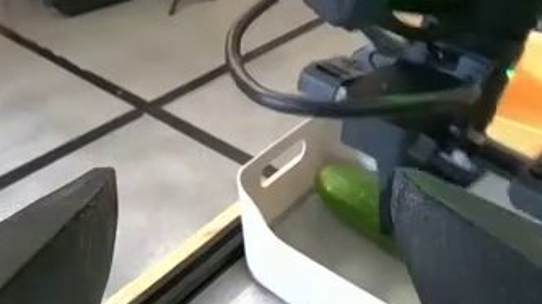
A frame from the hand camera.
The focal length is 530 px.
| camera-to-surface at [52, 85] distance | 2.37 meters |
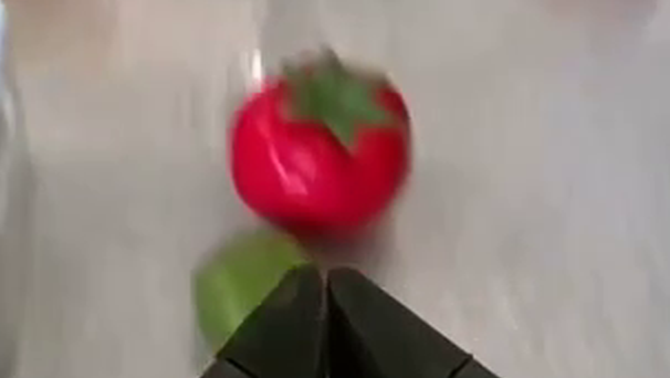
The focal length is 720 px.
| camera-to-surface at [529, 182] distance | 0.32 meters |
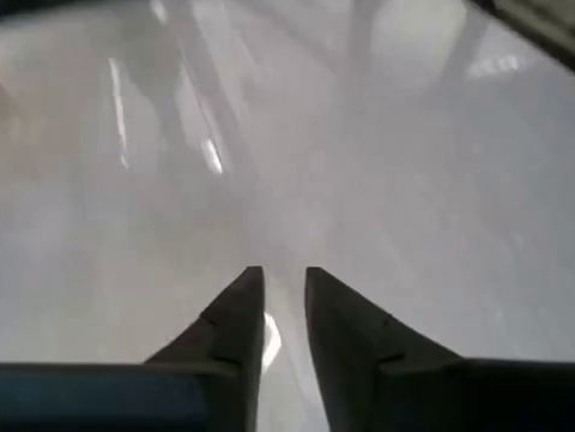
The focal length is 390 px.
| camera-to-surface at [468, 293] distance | 0.23 meters |
